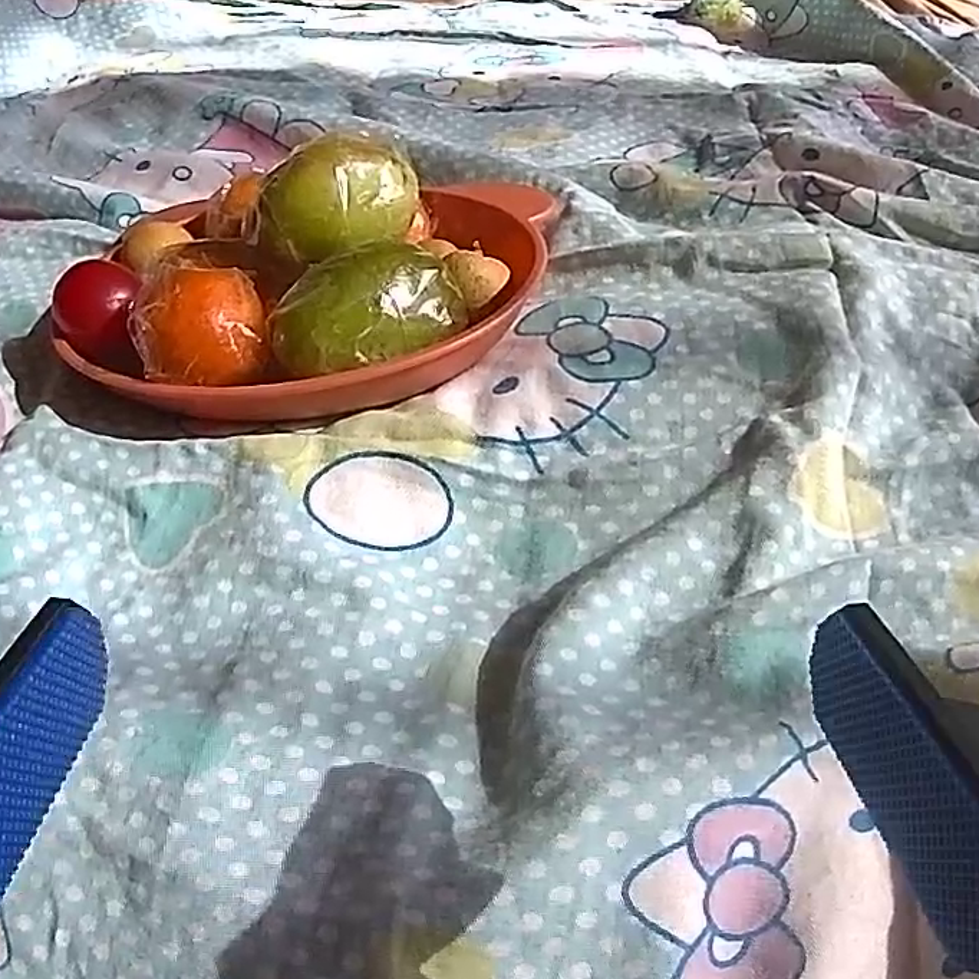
Q1. Approaching the red tomato at pixel (95, 294) to sweep it over to the plastic-wrapped green fruit at pixel (366, 307): come at it from the right or left, in camera terms?
A1. Left.

Q2. In pixel coordinates, is x of the plastic-wrapped green fruit at pixel (366, 307) minus x of the red tomato at pixel (95, 294) negative or positive?
A2. Positive.

